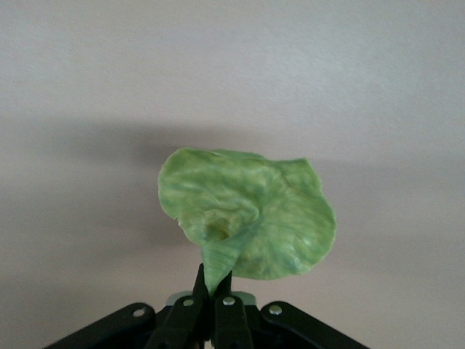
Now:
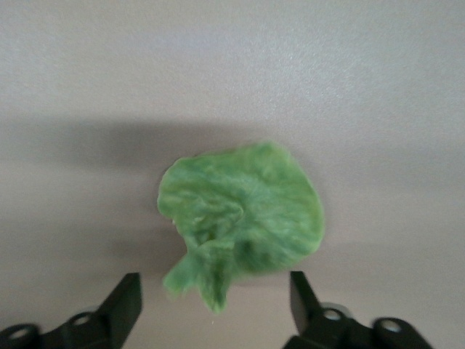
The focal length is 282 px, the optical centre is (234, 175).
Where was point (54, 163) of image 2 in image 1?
[129, 154]
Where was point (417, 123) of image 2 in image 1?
[417, 129]
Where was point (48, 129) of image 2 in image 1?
[127, 127]
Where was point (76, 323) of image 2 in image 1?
on the gripper
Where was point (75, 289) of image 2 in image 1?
[137, 256]
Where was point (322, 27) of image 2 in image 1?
[344, 53]
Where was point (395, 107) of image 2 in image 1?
[400, 116]
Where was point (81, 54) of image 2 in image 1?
[157, 70]
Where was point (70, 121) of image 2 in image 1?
[144, 122]
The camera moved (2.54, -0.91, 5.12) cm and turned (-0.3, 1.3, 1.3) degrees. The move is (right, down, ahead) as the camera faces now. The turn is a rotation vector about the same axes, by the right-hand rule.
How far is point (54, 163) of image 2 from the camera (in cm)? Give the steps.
Same point in image 1: (129, 154)
Lens distortion: small
Without the rotation = (129, 154) rotated by (0.3, -1.3, -1.3) degrees = (121, 155)
Disparity in x = 121 - 54 = 67 px
Pixels from centre = 121 - 234 = -113 px
Depth = (focal length * move right - pixels from centre * move ahead) / disparity = (282 * 2.54 - (-113) * 5.12) / 67 = (716.28 - (-578.56)) / 67 = 1294.84 / 67 = 19.3 cm
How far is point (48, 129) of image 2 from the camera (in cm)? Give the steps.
Same point in image 1: (127, 127)
Lens distortion: small
Without the rotation = (127, 127) rotated by (0.3, -1.3, -1.3) degrees = (118, 128)
Disparity in x = 118 - 48 = 70 px
Pixels from centre = 118 - 234 = -116 px
Depth = (focal length * move right - pixels from centre * move ahead) / disparity = (282 * 2.54 - (-116) * 5.12) / 70 = (716.28 - (-593.92)) / 70 = 1310.2 / 70 = 18.7 cm
